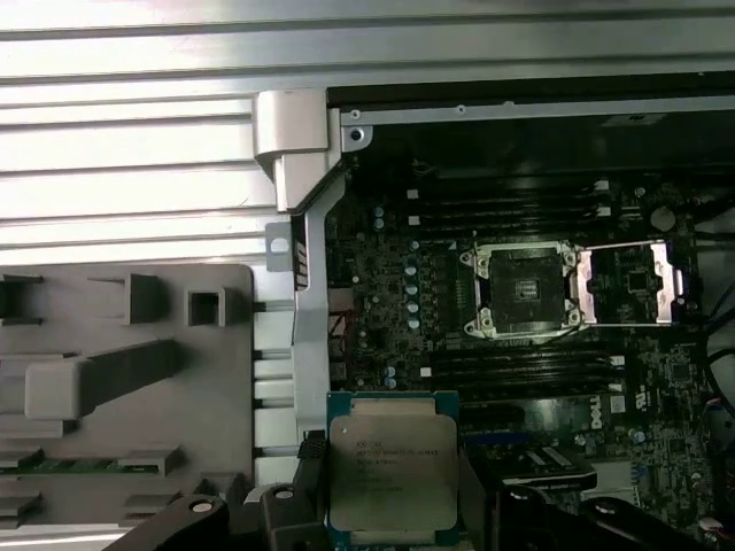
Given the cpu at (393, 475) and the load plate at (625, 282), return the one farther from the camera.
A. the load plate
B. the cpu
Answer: A. the load plate
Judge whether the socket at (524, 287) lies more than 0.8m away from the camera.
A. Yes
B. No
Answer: B. No
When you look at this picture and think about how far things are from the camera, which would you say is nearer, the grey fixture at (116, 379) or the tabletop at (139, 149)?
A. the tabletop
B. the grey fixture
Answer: B. the grey fixture
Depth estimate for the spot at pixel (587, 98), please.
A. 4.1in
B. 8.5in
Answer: B. 8.5in
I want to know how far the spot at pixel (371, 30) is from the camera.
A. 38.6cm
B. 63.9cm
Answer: A. 38.6cm
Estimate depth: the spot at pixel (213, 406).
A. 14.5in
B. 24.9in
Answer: A. 14.5in
